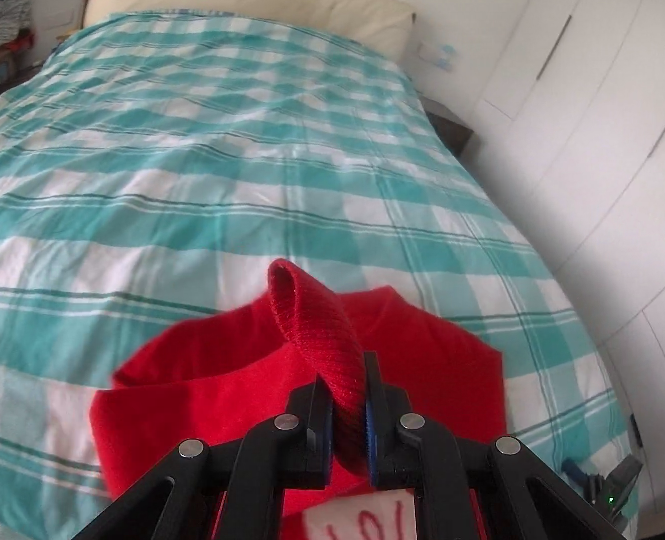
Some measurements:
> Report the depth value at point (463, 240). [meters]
0.520 meters.
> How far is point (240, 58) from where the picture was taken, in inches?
35.6 inches.
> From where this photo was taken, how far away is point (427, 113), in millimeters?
1328 millimeters.
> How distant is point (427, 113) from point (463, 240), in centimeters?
109.9 centimeters.
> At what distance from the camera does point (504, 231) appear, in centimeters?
58.4 centimeters.
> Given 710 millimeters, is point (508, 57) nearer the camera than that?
No.
